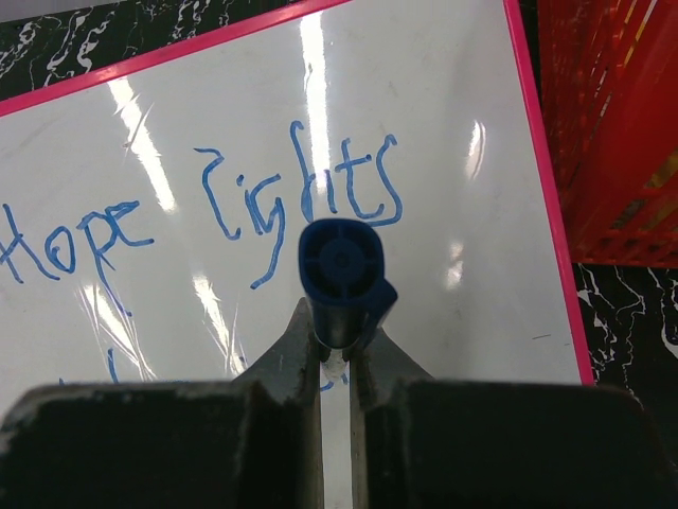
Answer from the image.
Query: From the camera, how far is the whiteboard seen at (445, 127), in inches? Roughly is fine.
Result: 7
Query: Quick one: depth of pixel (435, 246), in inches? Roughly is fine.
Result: 8
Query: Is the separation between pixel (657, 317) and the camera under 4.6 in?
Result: Nope
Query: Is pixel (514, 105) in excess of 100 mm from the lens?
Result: Yep
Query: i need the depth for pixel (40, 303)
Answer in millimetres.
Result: 211
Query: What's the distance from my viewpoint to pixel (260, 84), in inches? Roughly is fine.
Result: 7
